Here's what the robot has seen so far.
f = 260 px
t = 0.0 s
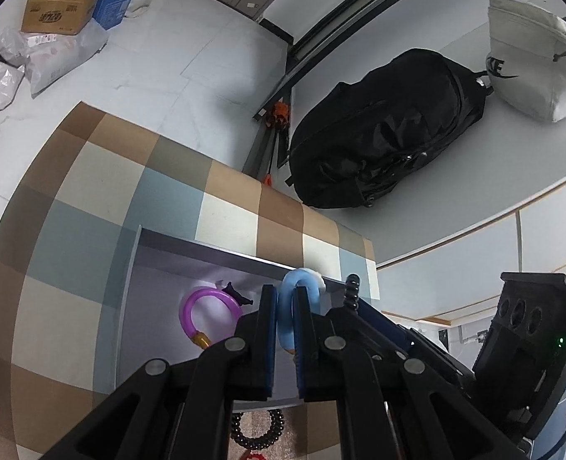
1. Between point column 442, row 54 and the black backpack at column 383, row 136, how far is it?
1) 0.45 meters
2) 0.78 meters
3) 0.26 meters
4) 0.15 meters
1
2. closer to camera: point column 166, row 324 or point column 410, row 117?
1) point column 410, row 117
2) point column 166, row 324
2
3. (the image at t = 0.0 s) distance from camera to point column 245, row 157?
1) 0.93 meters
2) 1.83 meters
1
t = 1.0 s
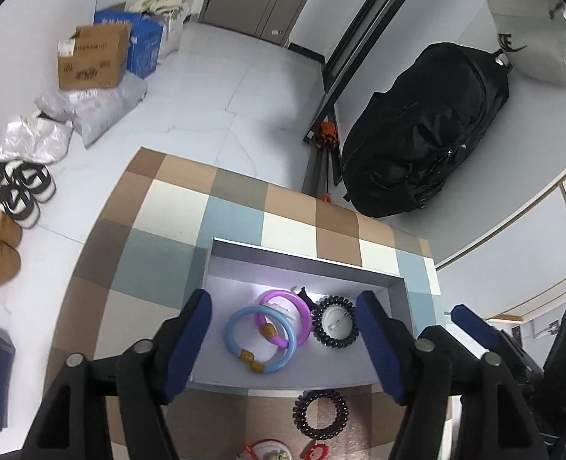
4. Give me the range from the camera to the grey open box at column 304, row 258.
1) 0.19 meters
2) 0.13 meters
1
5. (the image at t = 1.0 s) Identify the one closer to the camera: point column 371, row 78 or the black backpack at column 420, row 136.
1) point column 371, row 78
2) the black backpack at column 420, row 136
2
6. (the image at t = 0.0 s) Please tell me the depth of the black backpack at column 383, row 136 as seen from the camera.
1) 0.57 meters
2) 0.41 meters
2
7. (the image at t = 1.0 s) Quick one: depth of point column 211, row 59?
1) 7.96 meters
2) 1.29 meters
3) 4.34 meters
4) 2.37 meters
2
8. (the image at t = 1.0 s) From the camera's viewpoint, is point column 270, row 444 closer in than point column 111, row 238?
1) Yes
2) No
1
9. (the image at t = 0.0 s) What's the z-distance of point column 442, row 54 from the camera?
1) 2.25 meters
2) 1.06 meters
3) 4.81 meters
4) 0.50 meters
4
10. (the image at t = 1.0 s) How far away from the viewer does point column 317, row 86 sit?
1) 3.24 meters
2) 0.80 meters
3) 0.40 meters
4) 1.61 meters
4
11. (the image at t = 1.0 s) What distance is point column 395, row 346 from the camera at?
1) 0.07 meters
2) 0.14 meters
1
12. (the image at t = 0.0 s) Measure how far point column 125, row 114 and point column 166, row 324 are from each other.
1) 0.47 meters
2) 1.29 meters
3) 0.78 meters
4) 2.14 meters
3
